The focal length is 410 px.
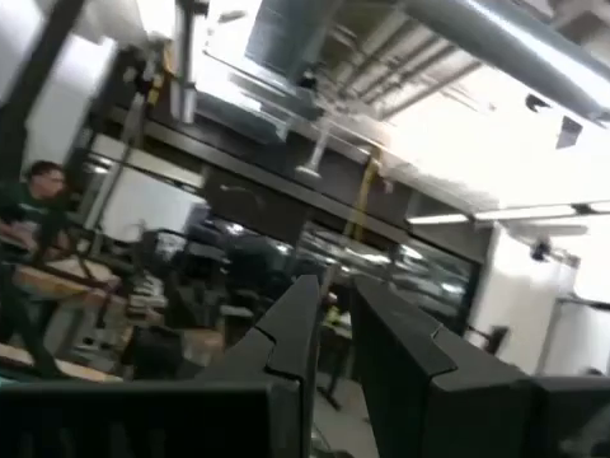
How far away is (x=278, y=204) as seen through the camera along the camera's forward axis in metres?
4.811

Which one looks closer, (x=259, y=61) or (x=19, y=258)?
(x=19, y=258)

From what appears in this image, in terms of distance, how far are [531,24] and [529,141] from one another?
1701mm

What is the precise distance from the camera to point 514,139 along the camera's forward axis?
138.39 inches

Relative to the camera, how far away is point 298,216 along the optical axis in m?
4.835

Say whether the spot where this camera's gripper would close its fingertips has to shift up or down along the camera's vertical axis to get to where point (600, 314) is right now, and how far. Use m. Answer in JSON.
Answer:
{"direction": "down", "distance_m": 0.797}

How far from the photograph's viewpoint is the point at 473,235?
5.047 m

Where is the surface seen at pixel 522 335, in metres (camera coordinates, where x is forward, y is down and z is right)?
(4.541, 1.174, 2.414)

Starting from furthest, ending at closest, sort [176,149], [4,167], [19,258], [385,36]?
[176,149] → [385,36] → [19,258] → [4,167]

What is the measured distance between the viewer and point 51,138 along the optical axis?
3.512 metres

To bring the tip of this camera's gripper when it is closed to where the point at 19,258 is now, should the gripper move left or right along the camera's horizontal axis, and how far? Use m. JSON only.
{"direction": "left", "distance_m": 1.159}

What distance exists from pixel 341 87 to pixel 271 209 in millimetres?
1678

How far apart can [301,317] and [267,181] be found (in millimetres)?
4784

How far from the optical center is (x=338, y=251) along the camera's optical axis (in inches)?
191.76

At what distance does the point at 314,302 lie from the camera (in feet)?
0.286

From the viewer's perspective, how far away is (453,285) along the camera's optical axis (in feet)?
16.375

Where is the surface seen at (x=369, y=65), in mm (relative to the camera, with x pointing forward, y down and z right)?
(3280, -1309, 515)

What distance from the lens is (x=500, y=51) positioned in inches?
80.73

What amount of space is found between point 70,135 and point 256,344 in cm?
411.3

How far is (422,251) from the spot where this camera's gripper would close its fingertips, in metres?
5.096

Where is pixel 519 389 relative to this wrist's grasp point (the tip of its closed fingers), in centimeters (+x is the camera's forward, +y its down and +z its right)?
(-7.1, -0.2, 0.9)

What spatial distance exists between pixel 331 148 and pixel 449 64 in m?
2.139

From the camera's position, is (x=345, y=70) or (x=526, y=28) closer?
(x=526, y=28)

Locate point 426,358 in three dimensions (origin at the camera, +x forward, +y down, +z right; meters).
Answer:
(0.063, 0.020, 0.019)

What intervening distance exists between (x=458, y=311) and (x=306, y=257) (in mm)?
1942

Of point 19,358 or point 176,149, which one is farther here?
point 176,149

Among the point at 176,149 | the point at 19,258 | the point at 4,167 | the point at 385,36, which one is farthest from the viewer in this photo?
the point at 176,149
